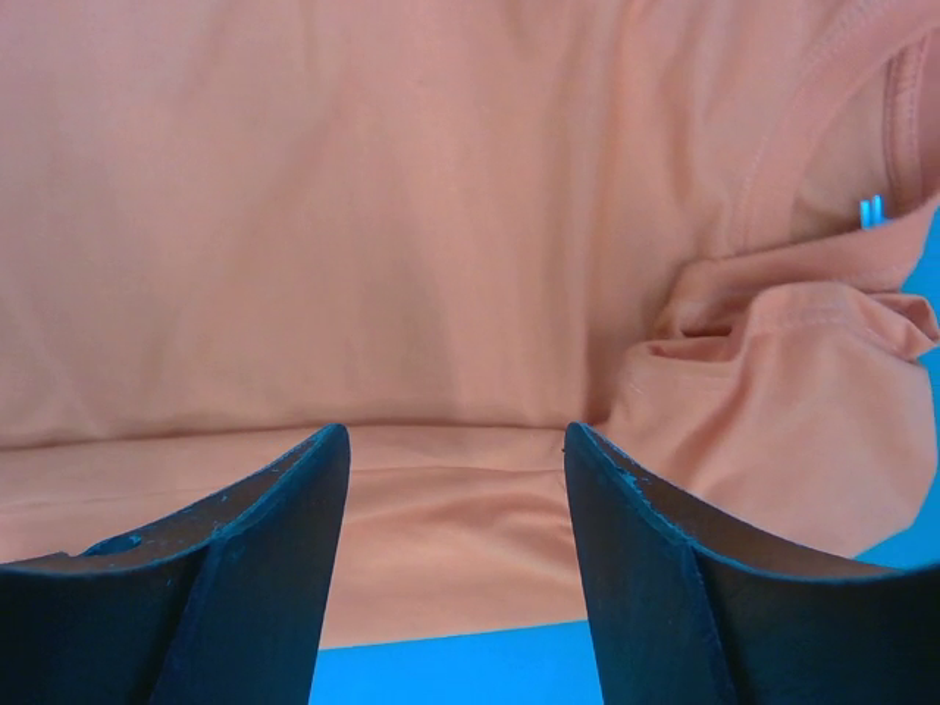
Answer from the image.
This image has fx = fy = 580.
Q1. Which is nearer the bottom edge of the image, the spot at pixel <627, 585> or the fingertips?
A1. The spot at pixel <627, 585>

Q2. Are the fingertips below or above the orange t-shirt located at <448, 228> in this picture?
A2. Below

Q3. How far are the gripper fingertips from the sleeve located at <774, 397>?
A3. 14.7 centimeters

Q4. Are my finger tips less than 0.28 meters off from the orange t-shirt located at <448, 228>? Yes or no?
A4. Yes

